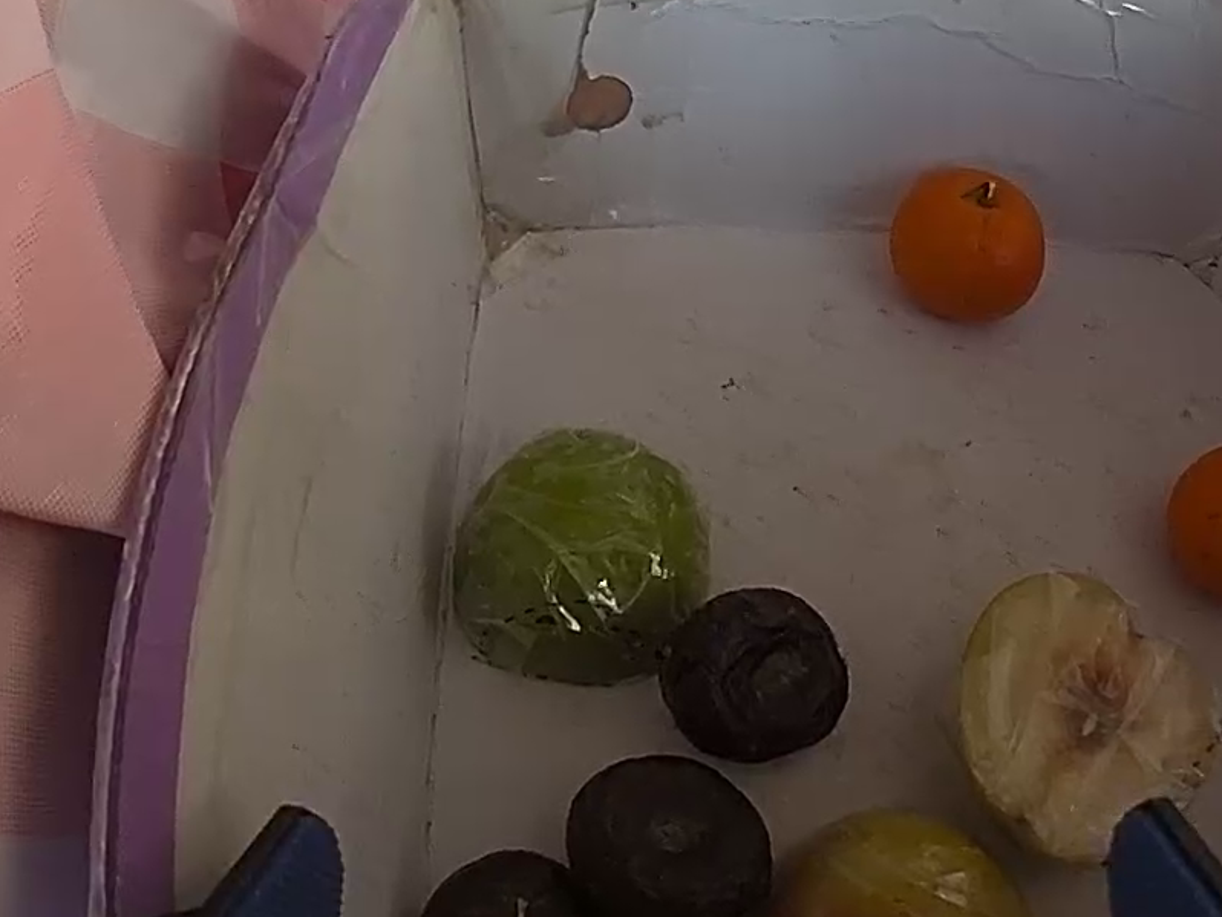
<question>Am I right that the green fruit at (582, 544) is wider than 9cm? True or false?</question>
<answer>false</answer>
